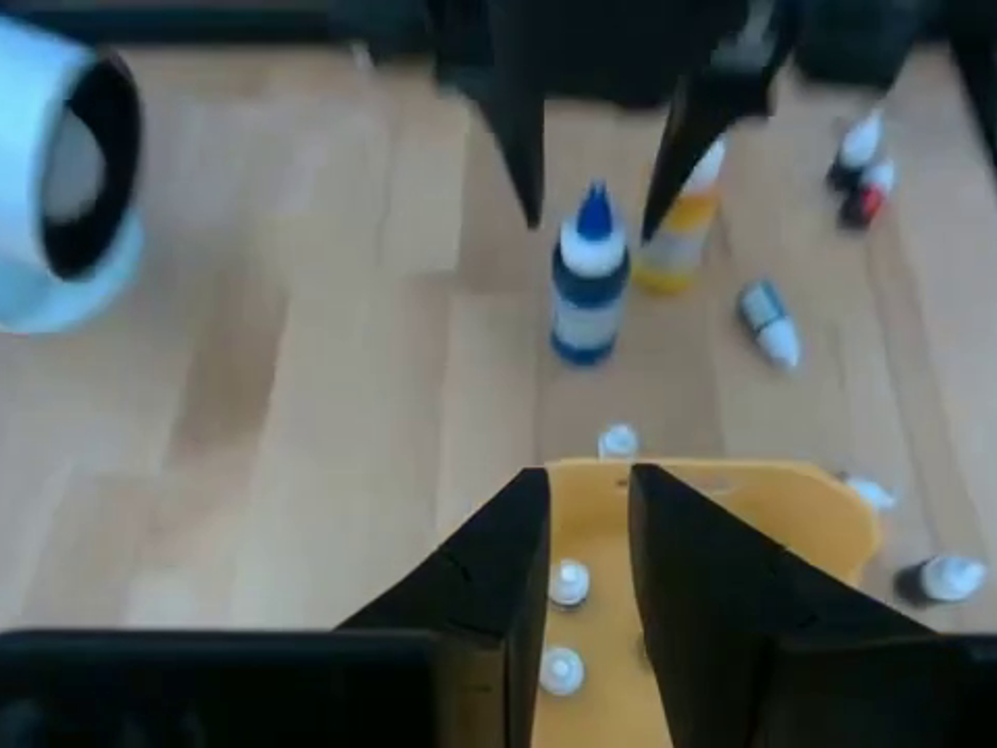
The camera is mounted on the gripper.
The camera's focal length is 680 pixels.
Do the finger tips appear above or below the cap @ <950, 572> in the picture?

Above.

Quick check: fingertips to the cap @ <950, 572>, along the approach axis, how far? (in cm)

13.4 cm.

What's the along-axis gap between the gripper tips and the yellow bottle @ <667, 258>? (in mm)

256 mm.

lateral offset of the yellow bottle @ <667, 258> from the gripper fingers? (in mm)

59 mm right.

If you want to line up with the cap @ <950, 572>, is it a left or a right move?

Right.

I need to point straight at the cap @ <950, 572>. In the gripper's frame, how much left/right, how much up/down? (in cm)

15.9 cm right, 11.1 cm down.

